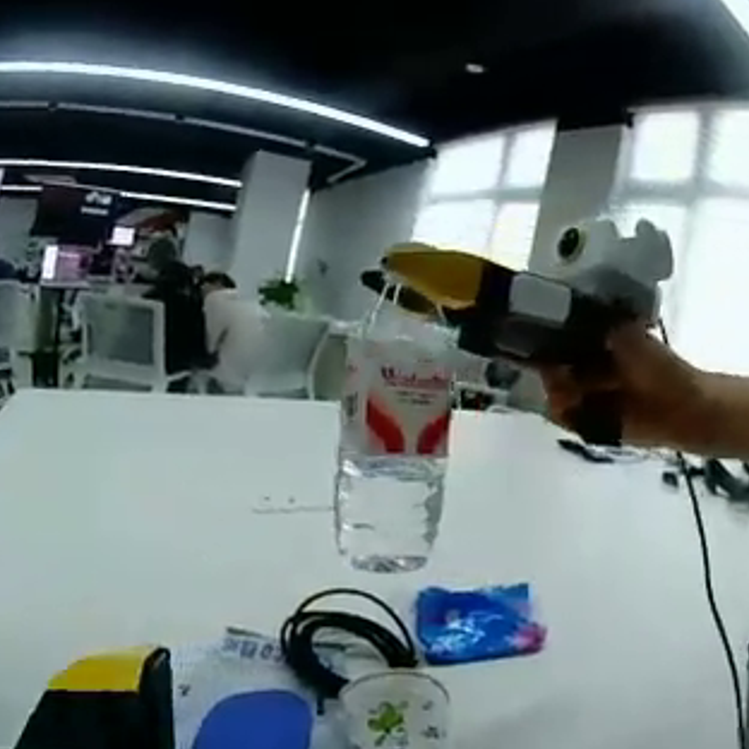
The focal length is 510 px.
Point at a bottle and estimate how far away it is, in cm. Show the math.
Location: (397, 406)
Opposite edges: (384, 572), (404, 314)
Apparent span = sqrt((404 - 384)**2 + (572 - 314)**2) = 259 px
True span ~ 13.4 cm
Distance = focal length * true span / apparent span = 510 * 13.4 / 259 = 26.4 cm
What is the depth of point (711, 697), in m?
0.406
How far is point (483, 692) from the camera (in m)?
0.385
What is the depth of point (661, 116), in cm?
260.5
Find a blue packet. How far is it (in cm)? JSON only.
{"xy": [466, 625], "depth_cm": 45.3}
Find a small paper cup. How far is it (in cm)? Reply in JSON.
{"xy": [397, 709], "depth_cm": 27.6}
